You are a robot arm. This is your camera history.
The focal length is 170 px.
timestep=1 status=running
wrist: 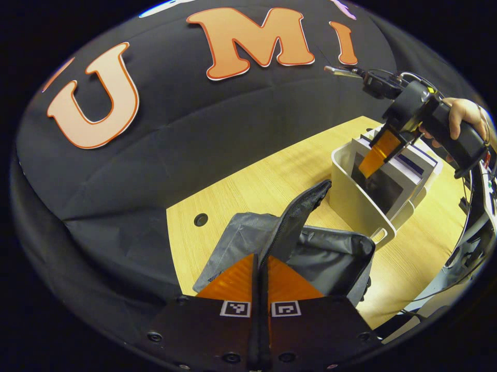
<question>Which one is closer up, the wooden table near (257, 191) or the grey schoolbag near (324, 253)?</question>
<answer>grey schoolbag</answer>
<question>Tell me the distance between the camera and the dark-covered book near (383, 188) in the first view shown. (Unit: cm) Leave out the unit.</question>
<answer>25.4</answer>
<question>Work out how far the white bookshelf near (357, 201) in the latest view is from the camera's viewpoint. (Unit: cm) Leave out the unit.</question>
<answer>30.8</answer>
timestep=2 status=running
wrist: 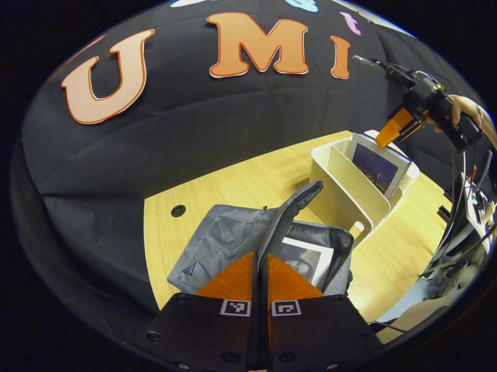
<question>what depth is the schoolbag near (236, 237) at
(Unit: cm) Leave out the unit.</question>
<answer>40.3</answer>
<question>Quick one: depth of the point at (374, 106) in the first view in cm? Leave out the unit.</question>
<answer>70.9</answer>
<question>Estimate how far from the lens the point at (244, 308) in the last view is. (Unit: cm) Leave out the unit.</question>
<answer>6.0</answer>
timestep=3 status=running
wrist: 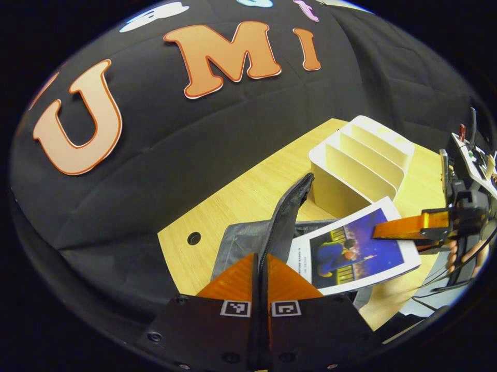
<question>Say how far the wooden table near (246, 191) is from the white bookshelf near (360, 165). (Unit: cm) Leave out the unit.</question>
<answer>42.1</answer>
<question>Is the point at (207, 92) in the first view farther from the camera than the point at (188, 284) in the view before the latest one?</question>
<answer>Yes.</answer>
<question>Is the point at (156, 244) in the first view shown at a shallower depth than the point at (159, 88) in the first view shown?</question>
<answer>No.</answer>
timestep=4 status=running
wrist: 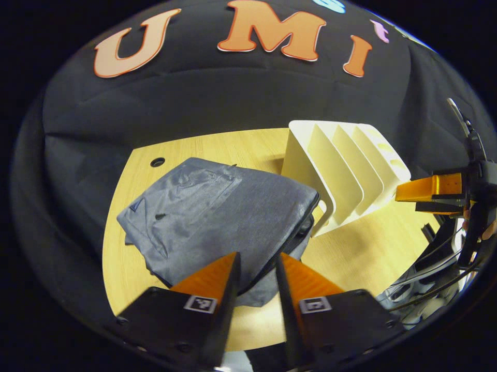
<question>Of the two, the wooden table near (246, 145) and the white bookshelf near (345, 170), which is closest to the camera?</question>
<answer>white bookshelf</answer>
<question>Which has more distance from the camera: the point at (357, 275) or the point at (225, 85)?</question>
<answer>point at (225, 85)</answer>
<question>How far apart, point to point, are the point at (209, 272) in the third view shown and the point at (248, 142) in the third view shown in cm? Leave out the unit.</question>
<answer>54.3</answer>
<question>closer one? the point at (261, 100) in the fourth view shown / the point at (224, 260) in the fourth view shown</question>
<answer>point at (224, 260) in the fourth view shown</answer>
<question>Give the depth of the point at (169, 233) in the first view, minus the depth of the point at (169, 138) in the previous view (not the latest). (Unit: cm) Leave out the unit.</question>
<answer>13.9</answer>
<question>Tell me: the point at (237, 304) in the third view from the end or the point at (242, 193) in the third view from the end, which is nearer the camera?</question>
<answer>point at (237, 304) in the third view from the end</answer>
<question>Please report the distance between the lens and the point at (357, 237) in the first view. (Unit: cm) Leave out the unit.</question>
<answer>31.2</answer>
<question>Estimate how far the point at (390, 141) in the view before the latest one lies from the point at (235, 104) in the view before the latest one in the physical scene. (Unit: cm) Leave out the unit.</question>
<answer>54.8</answer>
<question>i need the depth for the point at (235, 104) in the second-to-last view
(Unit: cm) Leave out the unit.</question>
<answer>49.6</answer>
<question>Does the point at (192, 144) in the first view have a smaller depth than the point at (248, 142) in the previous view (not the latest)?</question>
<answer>Yes.</answer>
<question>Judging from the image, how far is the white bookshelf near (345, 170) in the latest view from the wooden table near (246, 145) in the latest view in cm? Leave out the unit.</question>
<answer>39.5</answer>
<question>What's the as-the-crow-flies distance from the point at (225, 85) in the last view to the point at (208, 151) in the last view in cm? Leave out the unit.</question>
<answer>29.1</answer>
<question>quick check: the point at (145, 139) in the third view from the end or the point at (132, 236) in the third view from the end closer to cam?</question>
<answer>point at (145, 139) in the third view from the end</answer>
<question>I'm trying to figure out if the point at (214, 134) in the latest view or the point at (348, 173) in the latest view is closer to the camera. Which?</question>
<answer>point at (348, 173) in the latest view</answer>
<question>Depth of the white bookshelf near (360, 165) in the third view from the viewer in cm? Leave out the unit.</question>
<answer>37.0</answer>
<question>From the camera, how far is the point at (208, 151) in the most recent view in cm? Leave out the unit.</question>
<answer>59.8</answer>
